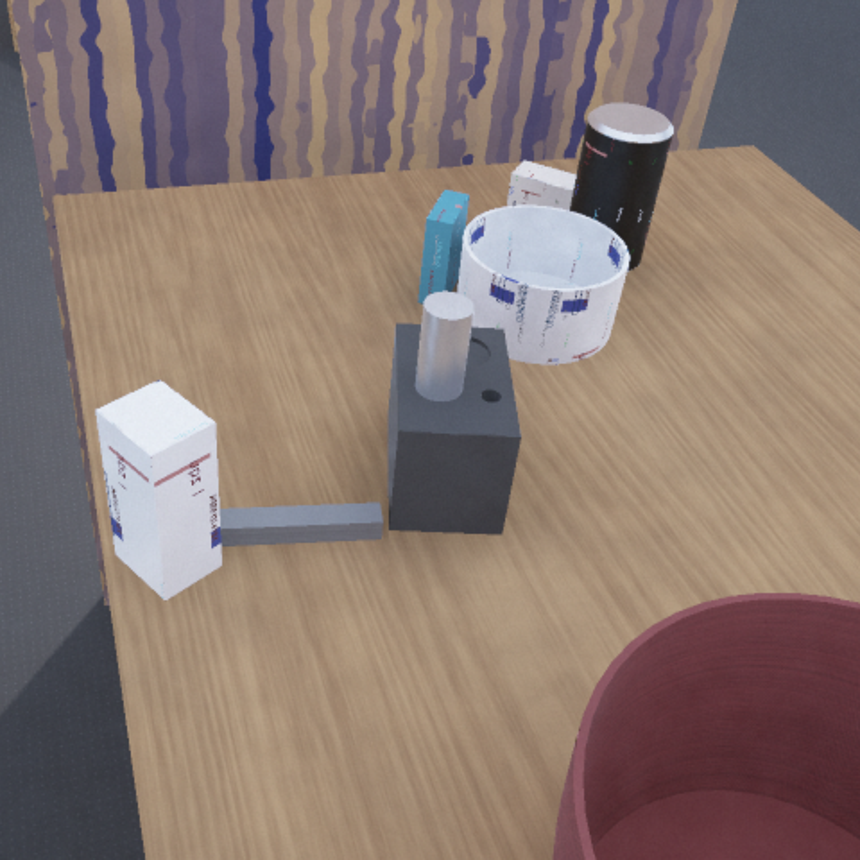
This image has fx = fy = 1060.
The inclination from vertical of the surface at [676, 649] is 1°.
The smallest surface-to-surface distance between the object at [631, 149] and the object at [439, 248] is 9.8cm.
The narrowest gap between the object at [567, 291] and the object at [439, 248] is 0.7cm.
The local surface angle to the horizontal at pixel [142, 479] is 90°.
